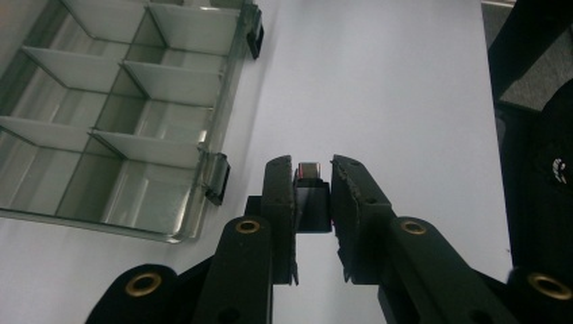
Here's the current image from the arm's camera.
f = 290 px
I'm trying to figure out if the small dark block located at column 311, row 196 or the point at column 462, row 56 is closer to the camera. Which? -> the small dark block located at column 311, row 196
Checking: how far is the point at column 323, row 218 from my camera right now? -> 9.1 centimetres
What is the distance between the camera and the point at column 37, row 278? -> 17.3 centimetres
